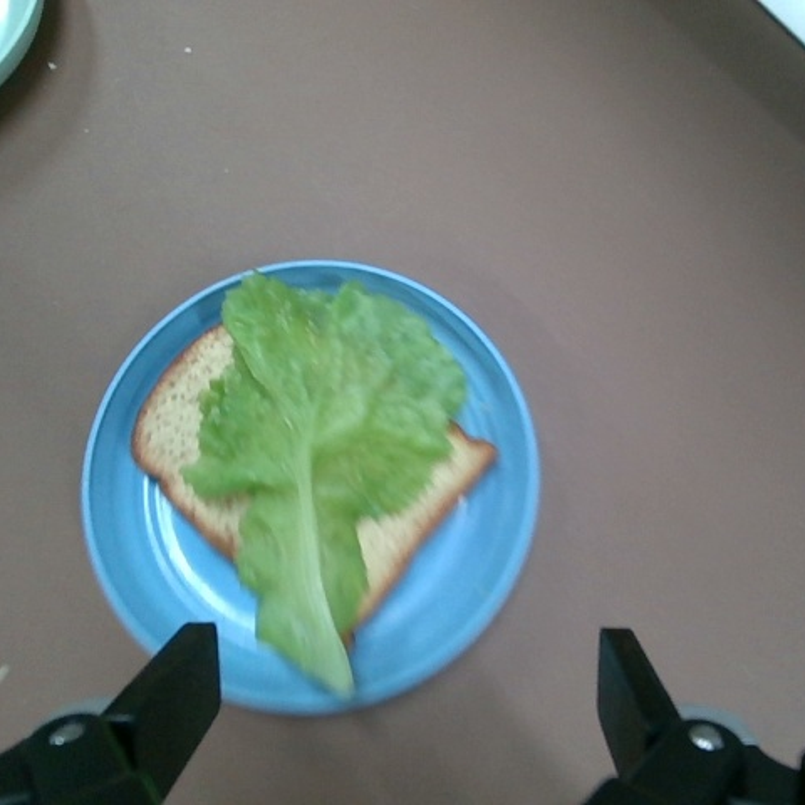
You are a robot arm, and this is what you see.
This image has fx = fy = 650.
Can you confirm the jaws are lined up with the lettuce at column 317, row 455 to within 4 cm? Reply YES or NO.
NO
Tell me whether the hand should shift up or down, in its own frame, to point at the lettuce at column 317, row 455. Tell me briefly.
Move up.
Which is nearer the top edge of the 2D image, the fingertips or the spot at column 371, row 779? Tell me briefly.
The fingertips are nearer the top of the 2D image than the spot at column 371, row 779.
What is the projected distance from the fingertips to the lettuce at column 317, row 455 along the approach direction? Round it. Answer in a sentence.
Along the tool axis, the lettuce at column 317, row 455 sits beyond the tool tip by 11 cm.
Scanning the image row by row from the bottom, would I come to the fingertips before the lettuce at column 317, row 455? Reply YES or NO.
YES.
